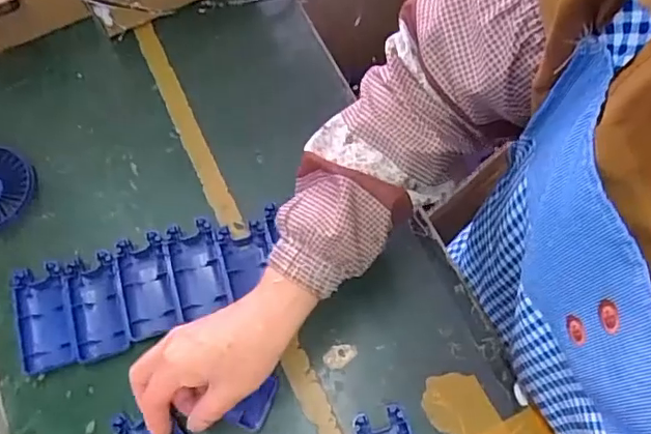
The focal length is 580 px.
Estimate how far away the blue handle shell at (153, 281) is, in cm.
51.0
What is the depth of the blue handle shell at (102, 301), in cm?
50.7
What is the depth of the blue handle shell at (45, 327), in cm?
50.6
